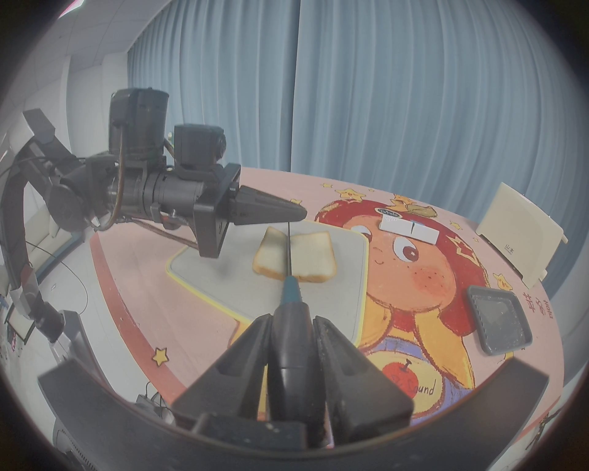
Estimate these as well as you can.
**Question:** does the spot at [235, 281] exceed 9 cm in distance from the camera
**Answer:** yep

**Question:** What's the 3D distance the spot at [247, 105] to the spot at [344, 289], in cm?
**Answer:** 125.4 cm

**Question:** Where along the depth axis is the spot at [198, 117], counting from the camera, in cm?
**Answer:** 106.8 cm

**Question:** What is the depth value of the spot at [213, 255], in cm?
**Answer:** 12.3 cm

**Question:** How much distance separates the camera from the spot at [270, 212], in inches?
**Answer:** 6.0 in

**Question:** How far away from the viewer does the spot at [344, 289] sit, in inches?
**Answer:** 6.9 in

